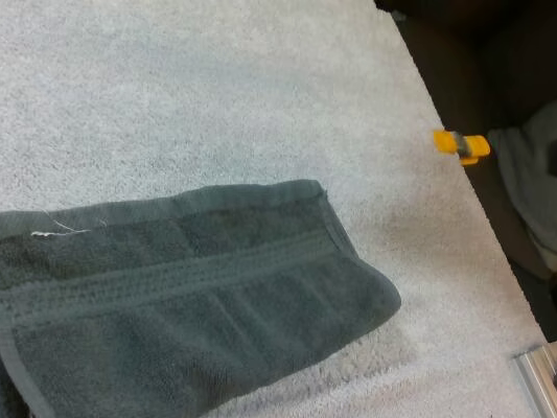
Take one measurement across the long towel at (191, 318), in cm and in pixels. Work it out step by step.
True size ≈ 14.4 cm
Endpoints: (155, 199), (218, 404)
Size in pixels = √((218 - 155)² + (404 - 199)²) = 214 px
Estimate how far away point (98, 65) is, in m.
0.454
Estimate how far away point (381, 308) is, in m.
0.505
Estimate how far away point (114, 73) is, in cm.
45.9
